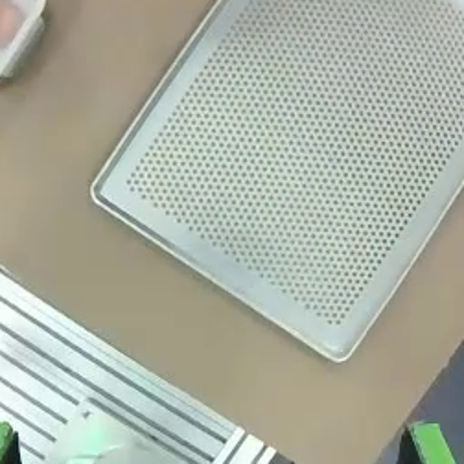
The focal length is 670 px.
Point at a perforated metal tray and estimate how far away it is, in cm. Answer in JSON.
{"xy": [328, 109], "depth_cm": 64.5}
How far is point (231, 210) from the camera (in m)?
0.65
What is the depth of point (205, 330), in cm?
66.4
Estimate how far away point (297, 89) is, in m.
0.64
